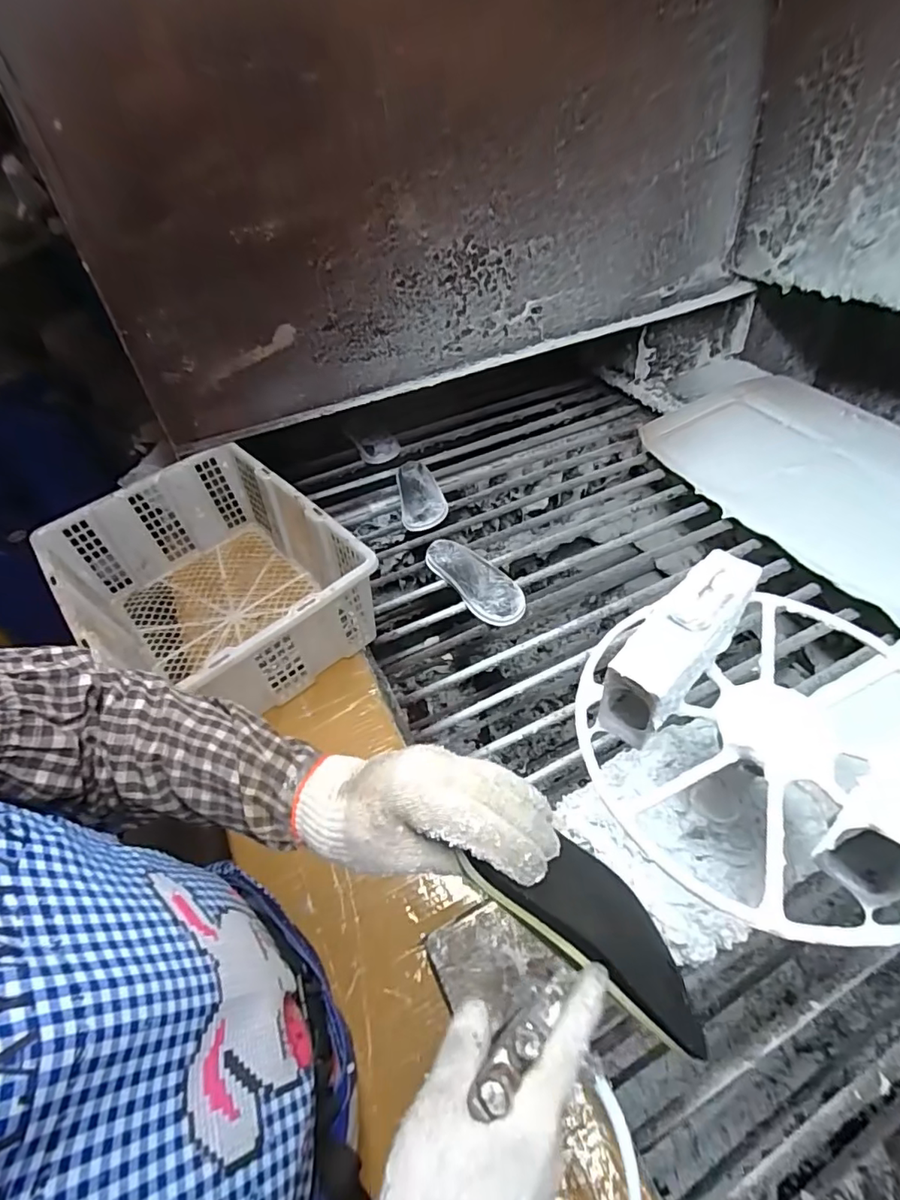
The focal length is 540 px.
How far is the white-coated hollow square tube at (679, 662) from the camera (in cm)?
40.5
